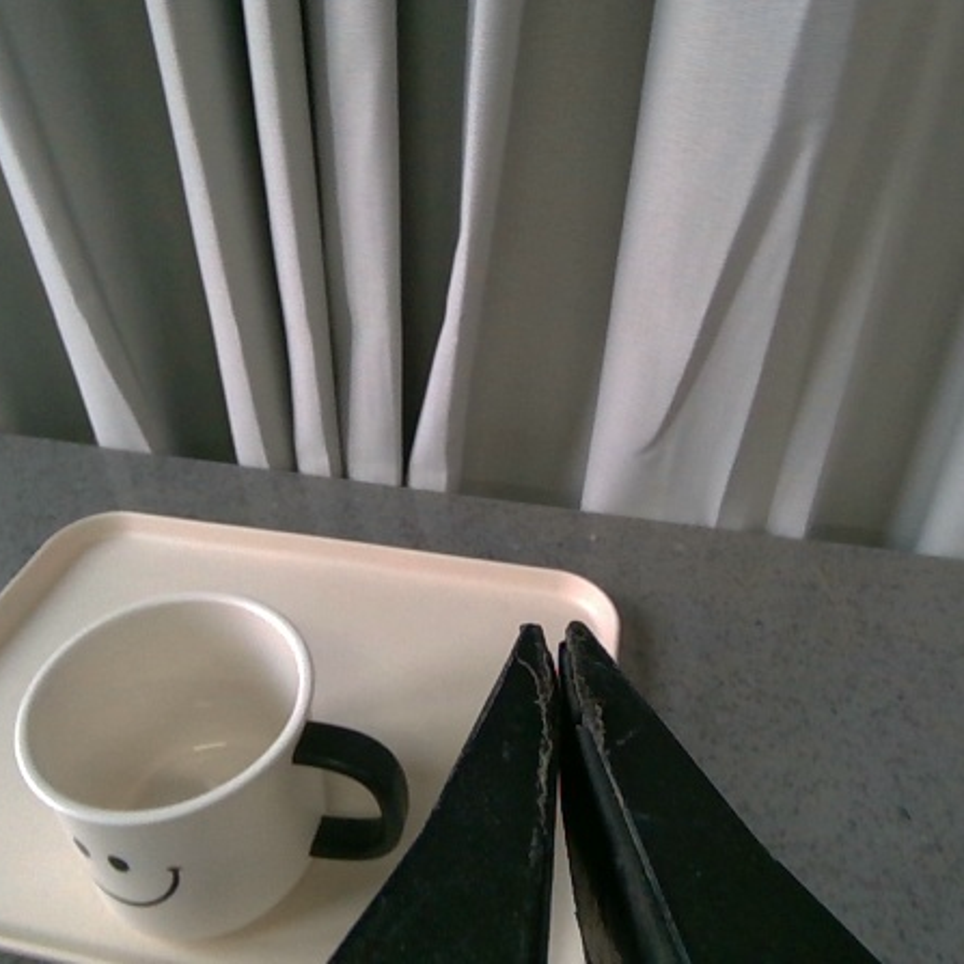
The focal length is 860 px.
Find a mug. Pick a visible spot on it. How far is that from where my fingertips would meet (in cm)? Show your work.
Where the fingertips would meet: at (553, 649), depth: about 10.0 cm
Mug: at (175, 753), depth: about 36.2 cm
Ahead = object depth - fingertip depth = 36.2 - 10.0 = 26.2 cm
Right of the fingertips: about -13.9 cm
Down from the fingertips: about 10.4 cm
Distance = sqrt(ahead^2 + right^2 + down^2) = sqrt(26.2^2 + (-13.9)^2 + 10.4^2) = 31.4 cm
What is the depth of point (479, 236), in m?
0.404
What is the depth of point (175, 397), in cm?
55.1
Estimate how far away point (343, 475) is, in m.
0.541
